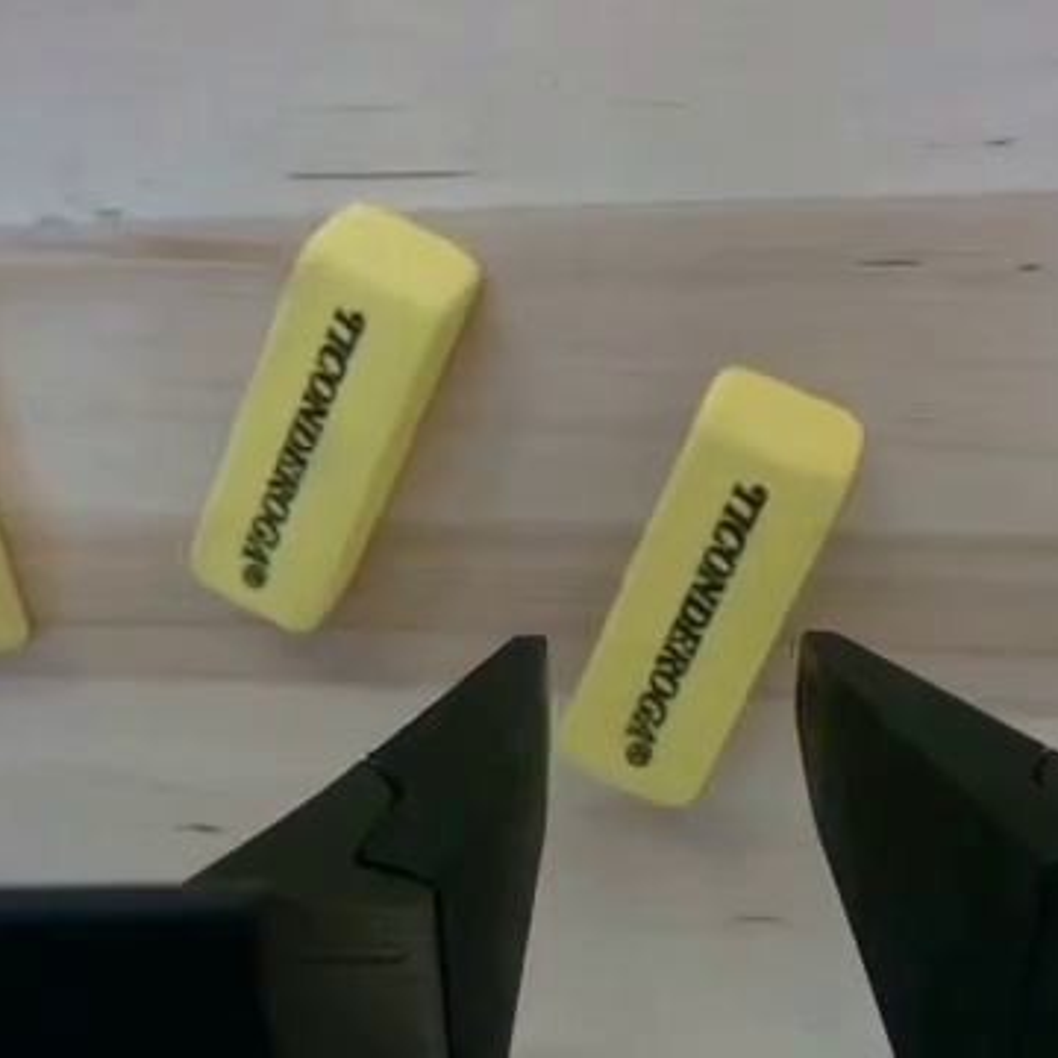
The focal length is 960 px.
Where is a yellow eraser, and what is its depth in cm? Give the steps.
Pixel: (380, 289)
Edge pixels: (244, 607), (409, 221)
Size in pixels = √((409 - 244)² + (607 - 221)²) = 420 px
Physical size ≈ 5.9 cm
Depth = focal length × physical size / size in pixels = 960 × 5.9 / 420 = 13.5 cm
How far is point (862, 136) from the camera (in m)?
0.122
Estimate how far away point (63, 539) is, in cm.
15.4
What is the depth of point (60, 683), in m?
0.160
